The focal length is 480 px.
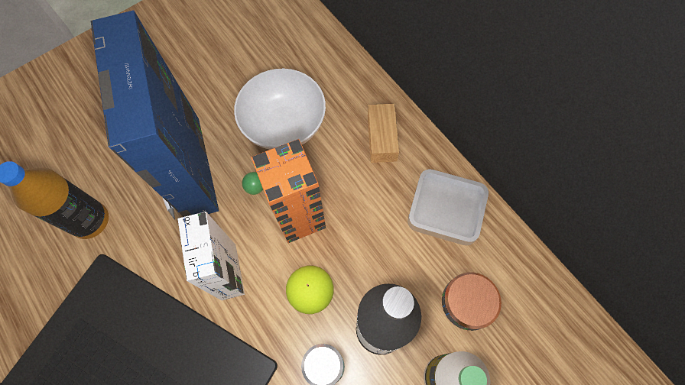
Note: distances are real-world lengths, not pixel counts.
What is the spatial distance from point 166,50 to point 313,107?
0.324 metres

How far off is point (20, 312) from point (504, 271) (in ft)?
2.543

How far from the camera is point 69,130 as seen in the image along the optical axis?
876 millimetres

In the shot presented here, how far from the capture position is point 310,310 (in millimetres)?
707

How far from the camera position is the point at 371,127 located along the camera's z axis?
0.823m

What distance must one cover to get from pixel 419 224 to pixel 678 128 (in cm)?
37.3

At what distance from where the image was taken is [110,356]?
72.3cm

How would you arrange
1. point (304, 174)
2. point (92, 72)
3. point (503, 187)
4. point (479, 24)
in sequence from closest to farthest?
1. point (304, 174)
2. point (479, 24)
3. point (92, 72)
4. point (503, 187)

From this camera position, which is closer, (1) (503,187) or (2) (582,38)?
(2) (582,38)

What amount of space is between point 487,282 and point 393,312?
323 mm

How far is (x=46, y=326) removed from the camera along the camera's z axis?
74.1 centimetres

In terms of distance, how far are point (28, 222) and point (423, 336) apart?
2.243 ft

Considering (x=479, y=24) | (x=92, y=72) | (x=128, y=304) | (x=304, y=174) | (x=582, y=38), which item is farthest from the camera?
(x=92, y=72)

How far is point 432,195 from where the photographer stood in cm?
81.6

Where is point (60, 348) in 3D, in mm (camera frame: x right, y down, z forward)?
(-429, 238, 728)

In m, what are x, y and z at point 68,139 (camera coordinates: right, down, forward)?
(-0.497, -0.096, 0.869)

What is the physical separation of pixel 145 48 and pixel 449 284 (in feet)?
1.782

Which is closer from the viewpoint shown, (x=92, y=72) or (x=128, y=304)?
(x=128, y=304)

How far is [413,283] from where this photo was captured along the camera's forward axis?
2.518ft

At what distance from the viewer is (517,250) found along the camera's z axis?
78.4cm

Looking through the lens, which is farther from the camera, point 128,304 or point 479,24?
point 479,24

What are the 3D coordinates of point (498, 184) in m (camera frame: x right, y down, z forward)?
(0.360, -0.018, 1.103)

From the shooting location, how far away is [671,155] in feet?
2.141
